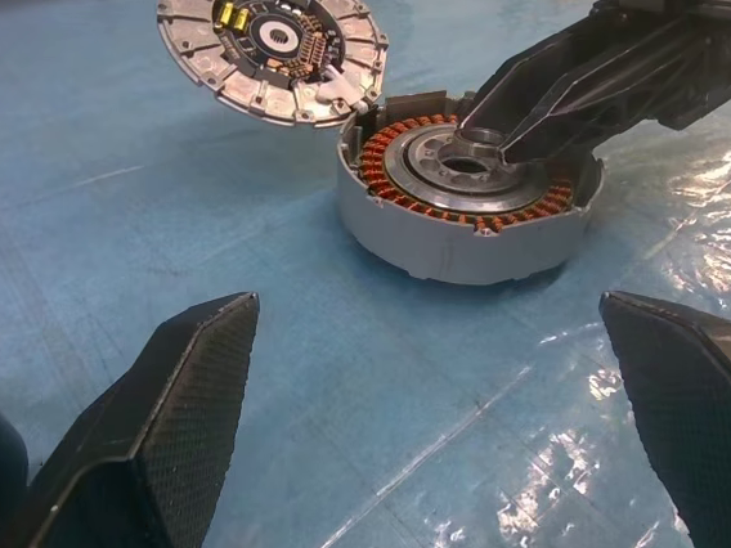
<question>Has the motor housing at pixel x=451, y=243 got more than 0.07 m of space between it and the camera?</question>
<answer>Yes</answer>
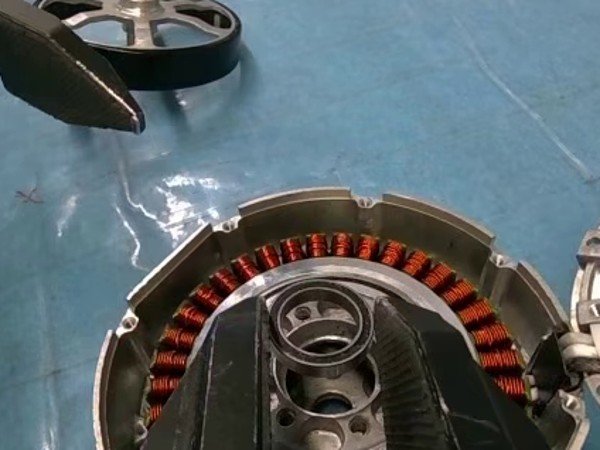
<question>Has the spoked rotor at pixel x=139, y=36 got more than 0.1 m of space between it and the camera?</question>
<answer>Yes</answer>
